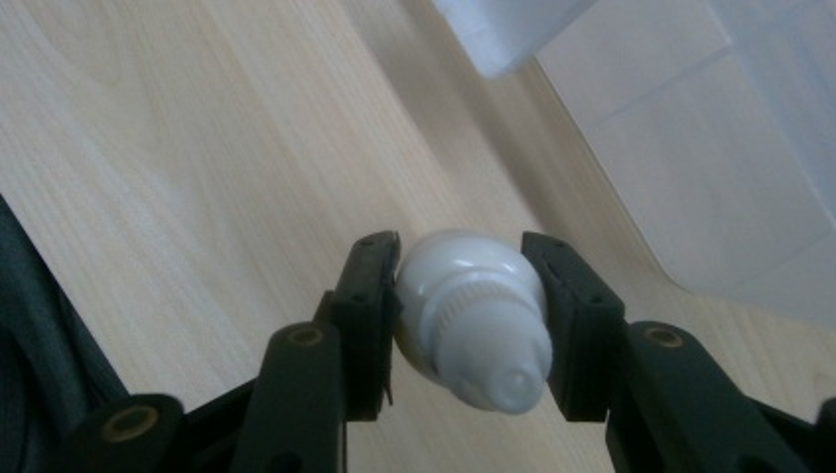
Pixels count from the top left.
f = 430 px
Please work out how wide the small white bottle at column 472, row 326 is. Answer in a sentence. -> The real-world width of the small white bottle at column 472, row 326 is close to 28 mm.
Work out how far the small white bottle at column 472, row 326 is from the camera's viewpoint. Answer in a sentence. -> The camera is separated from the small white bottle at column 472, row 326 by 70 mm.
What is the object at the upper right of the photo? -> It is a clear plastic container.
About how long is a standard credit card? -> A standard credit card is about 8.6 centimetres long.
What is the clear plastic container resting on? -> A light wooden surface.
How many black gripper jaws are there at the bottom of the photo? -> There are two black gripper jaws.
